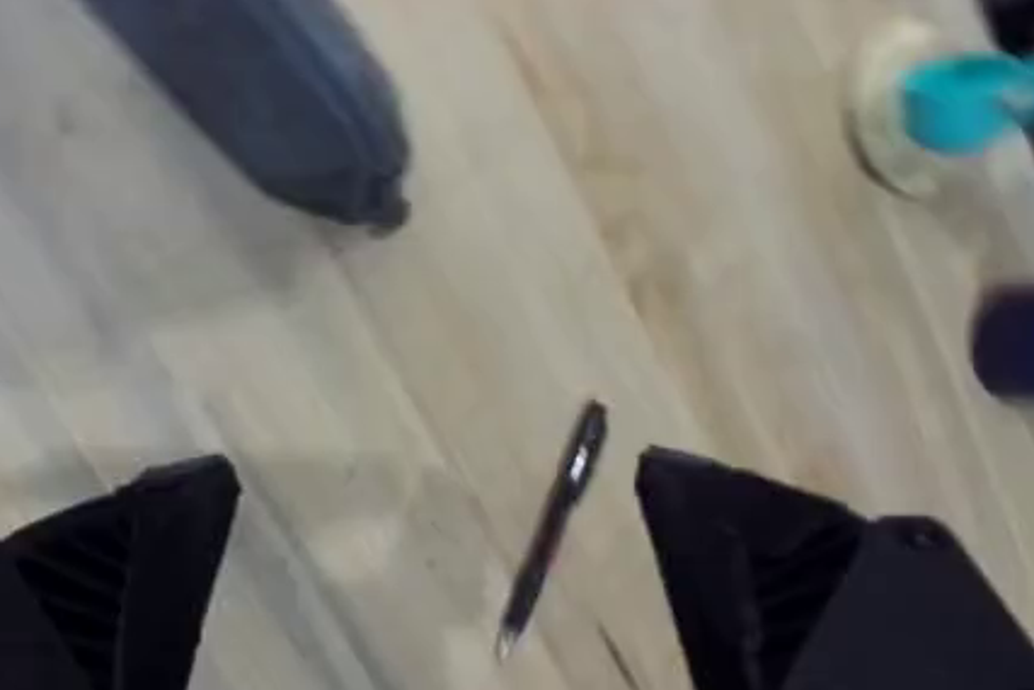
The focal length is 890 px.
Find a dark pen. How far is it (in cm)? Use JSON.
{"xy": [584, 441], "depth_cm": 47.3}
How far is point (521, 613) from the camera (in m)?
0.466
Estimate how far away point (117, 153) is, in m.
0.396
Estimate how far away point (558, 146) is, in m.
0.467
